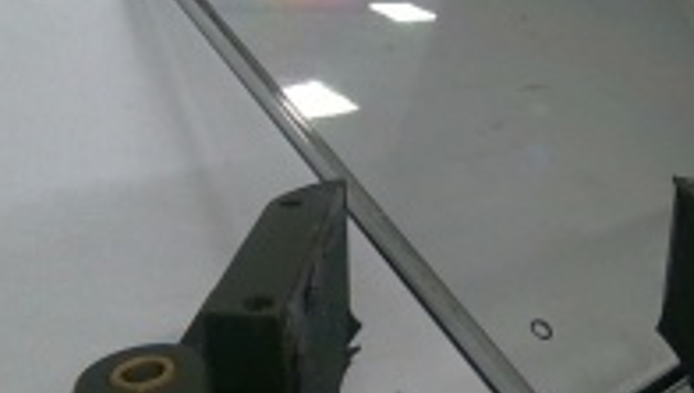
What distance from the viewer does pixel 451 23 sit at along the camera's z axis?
18.0 centimetres

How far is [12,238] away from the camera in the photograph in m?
0.112

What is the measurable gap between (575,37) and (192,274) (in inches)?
5.15

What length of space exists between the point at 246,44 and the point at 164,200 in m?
0.034

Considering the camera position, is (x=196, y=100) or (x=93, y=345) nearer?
(x=93, y=345)

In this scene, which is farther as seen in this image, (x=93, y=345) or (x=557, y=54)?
(x=557, y=54)

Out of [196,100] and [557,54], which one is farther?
[557,54]

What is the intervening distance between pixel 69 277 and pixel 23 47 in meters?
0.040

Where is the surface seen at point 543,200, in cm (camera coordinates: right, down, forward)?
(4.1, 0.1, 15.6)

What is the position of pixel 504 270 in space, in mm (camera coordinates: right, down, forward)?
(28, 13, 133)

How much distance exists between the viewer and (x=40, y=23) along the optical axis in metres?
0.133

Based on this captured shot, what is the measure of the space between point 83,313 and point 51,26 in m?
0.051

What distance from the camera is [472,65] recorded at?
174 millimetres

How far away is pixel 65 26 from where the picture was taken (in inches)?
5.29

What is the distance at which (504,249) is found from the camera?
0.137 m

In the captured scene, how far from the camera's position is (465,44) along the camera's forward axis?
0.178m

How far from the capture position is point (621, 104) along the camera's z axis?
195 mm

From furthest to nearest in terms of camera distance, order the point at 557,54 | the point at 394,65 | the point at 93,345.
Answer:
the point at 557,54 > the point at 394,65 > the point at 93,345

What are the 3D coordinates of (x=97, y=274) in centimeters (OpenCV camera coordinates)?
(-3.5, 1.1, 11.5)

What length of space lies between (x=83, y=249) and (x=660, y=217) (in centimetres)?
12.4

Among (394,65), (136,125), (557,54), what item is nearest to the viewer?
(136,125)

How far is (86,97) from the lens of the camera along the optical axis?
12.9cm

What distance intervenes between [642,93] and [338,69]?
3.87 inches
